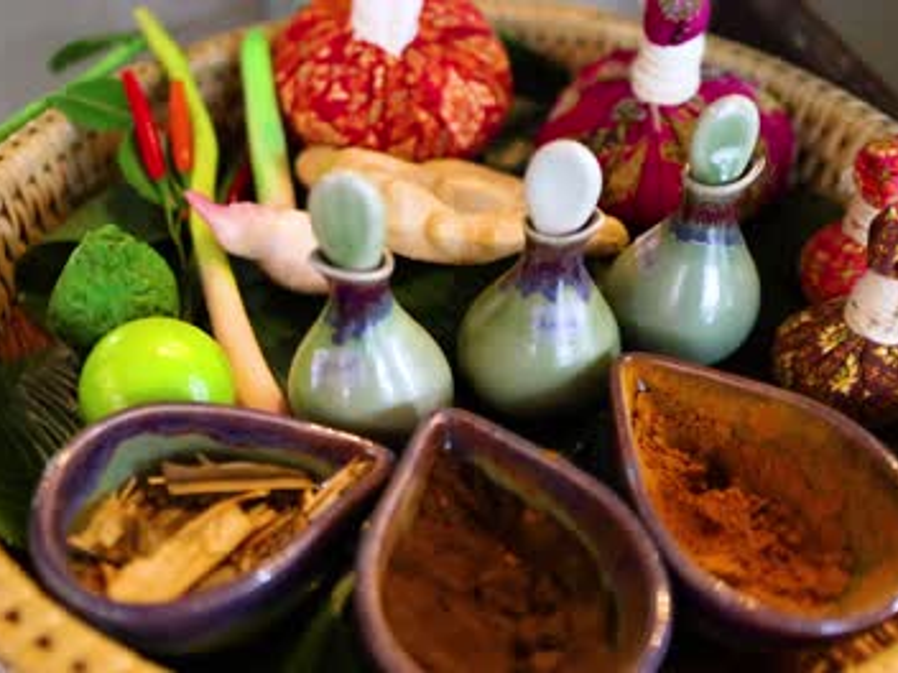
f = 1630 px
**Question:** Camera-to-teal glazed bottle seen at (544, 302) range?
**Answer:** It's about 0.481 metres away.

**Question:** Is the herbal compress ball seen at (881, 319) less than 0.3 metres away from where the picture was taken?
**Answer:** no

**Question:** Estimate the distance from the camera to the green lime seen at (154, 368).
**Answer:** Its depth is about 0.487 metres.

